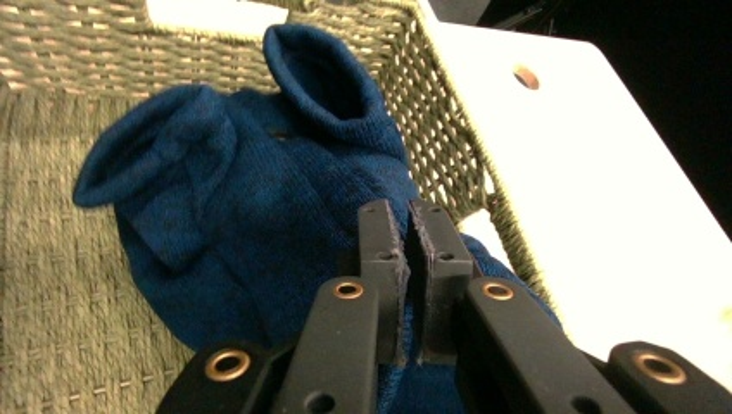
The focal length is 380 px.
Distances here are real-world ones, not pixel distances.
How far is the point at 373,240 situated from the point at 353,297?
2.0cm

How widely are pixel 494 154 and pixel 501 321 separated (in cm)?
17.1

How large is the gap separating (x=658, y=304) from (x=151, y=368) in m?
0.492

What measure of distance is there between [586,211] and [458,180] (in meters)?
0.277

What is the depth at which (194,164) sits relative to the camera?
0.156 m

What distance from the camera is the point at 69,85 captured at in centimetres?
24.3

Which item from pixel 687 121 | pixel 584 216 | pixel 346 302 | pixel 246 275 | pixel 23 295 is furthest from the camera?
pixel 687 121

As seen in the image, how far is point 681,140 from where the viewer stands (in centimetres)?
118.5

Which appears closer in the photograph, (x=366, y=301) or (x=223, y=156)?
(x=366, y=301)

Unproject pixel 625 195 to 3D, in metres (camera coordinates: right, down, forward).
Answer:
(0.337, -0.015, 0.483)

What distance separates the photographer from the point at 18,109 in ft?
0.774

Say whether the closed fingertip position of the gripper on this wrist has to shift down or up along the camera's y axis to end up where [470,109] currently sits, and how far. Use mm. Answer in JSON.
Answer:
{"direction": "up", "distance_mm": 68}

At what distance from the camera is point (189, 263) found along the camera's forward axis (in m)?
0.155

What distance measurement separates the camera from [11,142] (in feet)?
0.743

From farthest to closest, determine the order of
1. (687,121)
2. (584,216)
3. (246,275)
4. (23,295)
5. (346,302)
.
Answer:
(687,121) > (584,216) > (23,295) > (246,275) > (346,302)

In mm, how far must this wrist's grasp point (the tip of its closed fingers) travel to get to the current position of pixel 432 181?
159

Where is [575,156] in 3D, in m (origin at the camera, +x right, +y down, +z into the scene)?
(0.268, -0.066, 0.476)

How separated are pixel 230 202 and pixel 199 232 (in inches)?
0.73

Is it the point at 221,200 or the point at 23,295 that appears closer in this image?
the point at 221,200

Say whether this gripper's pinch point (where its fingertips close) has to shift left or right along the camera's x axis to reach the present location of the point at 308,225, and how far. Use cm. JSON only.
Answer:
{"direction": "left", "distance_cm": 3.1}

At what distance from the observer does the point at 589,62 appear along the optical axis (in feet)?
2.006

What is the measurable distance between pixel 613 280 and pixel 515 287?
0.408 meters

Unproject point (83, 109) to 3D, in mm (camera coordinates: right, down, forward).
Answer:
(-191, -66, 252)

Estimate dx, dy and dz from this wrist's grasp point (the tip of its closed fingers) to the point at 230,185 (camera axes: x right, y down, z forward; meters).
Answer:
(-0.066, -0.017, 0.042)

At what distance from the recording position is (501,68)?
1.631 feet

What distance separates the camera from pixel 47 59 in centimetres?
22.1
